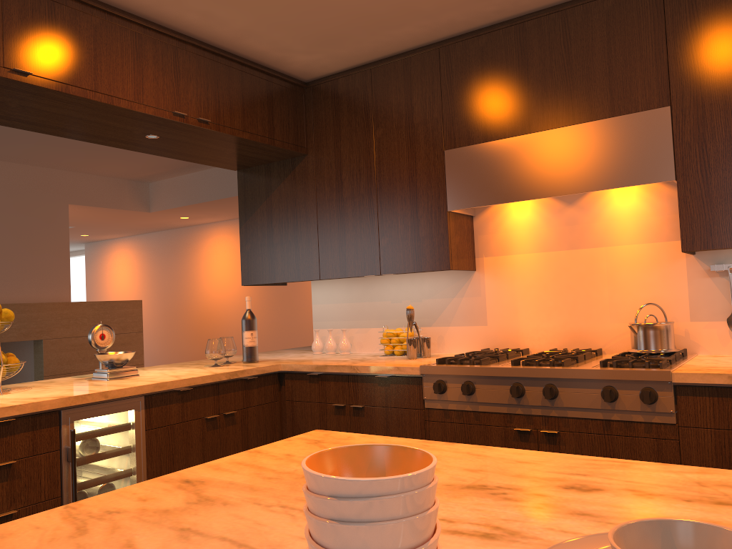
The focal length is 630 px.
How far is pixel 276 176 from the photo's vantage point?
398 cm

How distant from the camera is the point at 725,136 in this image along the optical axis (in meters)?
2.57

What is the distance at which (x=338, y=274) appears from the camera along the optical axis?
3.69m

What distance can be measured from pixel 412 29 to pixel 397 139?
569 mm

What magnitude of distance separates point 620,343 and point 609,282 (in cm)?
30

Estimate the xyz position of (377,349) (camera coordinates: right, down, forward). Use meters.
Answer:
(0.07, 0.46, 3.90)

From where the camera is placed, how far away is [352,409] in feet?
10.5

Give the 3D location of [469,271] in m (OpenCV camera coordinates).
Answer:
(0.58, -0.01, 3.55)

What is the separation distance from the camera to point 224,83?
3308 mm

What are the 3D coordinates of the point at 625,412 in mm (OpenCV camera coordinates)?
(1003, 534, 2446)

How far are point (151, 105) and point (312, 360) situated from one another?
61.8 inches

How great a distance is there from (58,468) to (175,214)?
6800mm

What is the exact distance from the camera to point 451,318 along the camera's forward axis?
361 cm

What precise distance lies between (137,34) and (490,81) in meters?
1.69

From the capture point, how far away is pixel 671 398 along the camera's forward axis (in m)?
2.35

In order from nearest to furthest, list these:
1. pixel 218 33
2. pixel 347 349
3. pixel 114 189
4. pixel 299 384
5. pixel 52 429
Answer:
pixel 52 429 → pixel 218 33 → pixel 299 384 → pixel 347 349 → pixel 114 189

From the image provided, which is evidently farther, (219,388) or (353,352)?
(353,352)

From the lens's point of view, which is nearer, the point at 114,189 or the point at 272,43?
the point at 272,43

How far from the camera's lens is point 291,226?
3.90 m

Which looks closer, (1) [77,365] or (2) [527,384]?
(2) [527,384]

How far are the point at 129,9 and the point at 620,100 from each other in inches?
87.9

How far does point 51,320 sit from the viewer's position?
285 inches

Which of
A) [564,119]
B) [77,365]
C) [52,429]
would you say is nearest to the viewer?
[52,429]
